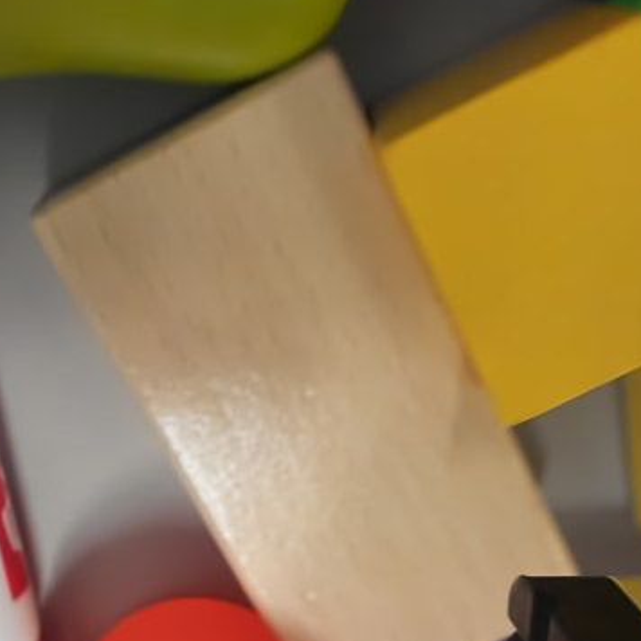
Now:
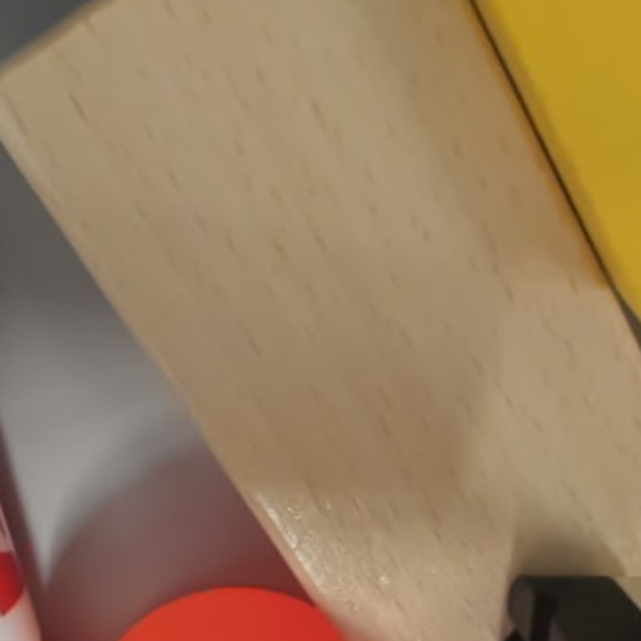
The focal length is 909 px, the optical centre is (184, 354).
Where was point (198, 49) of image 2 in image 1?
[196, 199]
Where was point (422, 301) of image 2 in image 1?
[348, 388]
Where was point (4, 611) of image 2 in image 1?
[14, 598]
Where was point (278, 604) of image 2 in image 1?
[228, 609]
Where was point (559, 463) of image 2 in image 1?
[445, 515]
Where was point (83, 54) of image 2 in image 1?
[112, 196]
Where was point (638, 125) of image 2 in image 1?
[503, 282]
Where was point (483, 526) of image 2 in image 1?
[386, 559]
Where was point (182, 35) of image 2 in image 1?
[185, 188]
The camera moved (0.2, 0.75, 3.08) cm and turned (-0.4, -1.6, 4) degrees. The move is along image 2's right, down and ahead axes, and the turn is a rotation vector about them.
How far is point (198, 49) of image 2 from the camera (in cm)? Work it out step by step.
In image 1: (196, 199)
Lens distortion: small
Corrected for the turn = (196, 199) rotated by (0.4, 1.6, -4) degrees = (210, 191)
Shift in y = 191 - 49 = 142 px
Pixels from centre = 191 - 354 = -163 px
Depth = (focal length * move down - pixels from centre * move ahead) / shift = (909 * 0.75 - (-163) * 3.08) / 142 = (681.75 - (-502.04)) / 142 = 1183.79 / 142 = 8.3 cm
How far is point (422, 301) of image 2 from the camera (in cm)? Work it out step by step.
In image 1: (348, 388)
Lens distortion: small
Corrected for the turn = (348, 388) rotated by (0.4, 1.6, -4) degrees = (376, 369)
Shift in y = 369 - 301 = 68 px
Pixels from centre = 369 - 354 = 15 px
Depth = (focal length * move down - pixels from centre * move ahead) / shift = (909 * 0.75 - 15 * 3.08) / 68 = (681.75 - 46.2) / 68 = 635.55 / 68 = 9.3 cm
